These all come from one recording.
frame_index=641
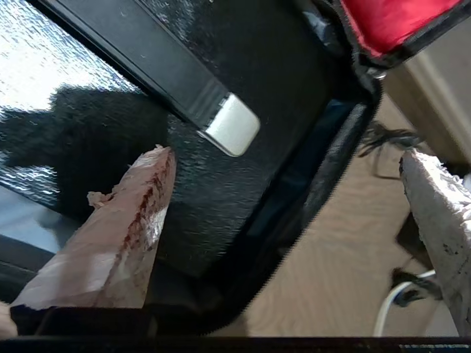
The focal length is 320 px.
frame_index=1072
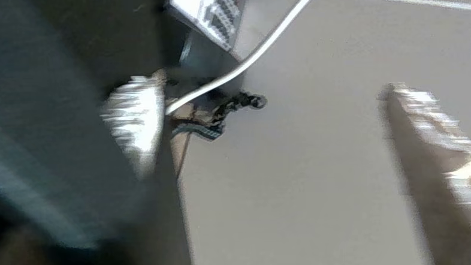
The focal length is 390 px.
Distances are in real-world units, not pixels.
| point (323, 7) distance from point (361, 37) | 57 millimetres |
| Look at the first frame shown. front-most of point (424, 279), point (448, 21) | Point (448, 21) |
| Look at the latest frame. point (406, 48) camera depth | 408 millimetres |
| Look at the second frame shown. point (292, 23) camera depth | 444 millimetres |
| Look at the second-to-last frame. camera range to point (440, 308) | 580 millimetres |
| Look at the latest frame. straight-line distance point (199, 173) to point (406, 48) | 269 millimetres |
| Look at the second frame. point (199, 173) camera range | 456 millimetres |
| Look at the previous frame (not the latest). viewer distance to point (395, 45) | 188 millimetres |
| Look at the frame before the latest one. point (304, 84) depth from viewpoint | 205 millimetres |
